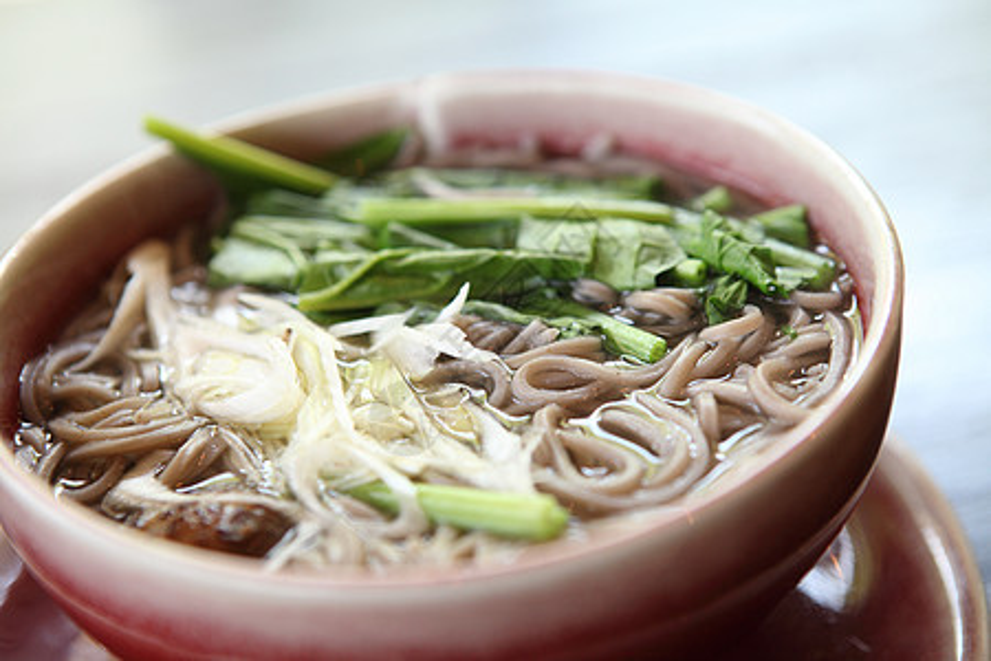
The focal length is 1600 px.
[request] In this image, is the scallion stalk at (478, 510) over 0.2 metres away from the camera? (yes/no)
[reply] yes
[request] I'm trying to tell which is farther from the camera, the surface at (58, 534) or the surface at (641, 278).
[reply] The surface at (641, 278) is more distant.
[request] the camera and the green onion at (501, 210) more than 0.14 metres apart? (yes/no)
[reply] yes
[request] What's the distance from my viewpoint to the surface at (536, 404)?
[reply] Approximately 0.282 metres.
